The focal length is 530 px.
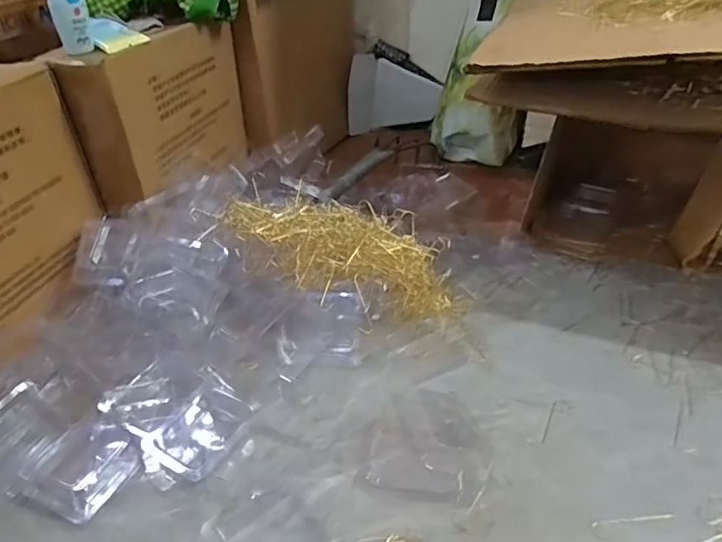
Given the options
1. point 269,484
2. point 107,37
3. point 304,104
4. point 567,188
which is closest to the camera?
point 269,484

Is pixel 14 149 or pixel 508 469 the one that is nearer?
pixel 508 469

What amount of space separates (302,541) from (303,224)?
304mm

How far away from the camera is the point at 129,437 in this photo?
1.460ft

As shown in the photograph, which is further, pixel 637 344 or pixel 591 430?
pixel 637 344

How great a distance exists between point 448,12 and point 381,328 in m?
0.700

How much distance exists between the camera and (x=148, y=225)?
0.600 meters

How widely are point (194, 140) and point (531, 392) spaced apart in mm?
537

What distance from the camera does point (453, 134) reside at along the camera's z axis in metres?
0.936

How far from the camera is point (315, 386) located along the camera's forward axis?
517mm

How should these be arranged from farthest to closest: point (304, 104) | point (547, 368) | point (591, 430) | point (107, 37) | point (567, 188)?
point (304, 104)
point (567, 188)
point (107, 37)
point (547, 368)
point (591, 430)

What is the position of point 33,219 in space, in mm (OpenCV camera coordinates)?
(-370, -58, 559)

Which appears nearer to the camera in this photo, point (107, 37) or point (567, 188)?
point (107, 37)

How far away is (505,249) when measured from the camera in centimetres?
70.8

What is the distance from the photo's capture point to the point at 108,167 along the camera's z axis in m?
0.628

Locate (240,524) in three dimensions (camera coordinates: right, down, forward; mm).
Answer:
(-94, 198, 397)

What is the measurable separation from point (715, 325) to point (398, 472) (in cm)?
37.9

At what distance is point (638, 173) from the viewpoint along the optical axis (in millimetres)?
902

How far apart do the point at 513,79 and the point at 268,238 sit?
12.03 inches

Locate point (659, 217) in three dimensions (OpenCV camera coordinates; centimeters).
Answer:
(38.9, -6.8, 77.5)

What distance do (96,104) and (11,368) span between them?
0.310 meters

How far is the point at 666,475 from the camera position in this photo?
17.61 inches

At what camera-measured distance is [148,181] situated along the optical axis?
2.108 feet
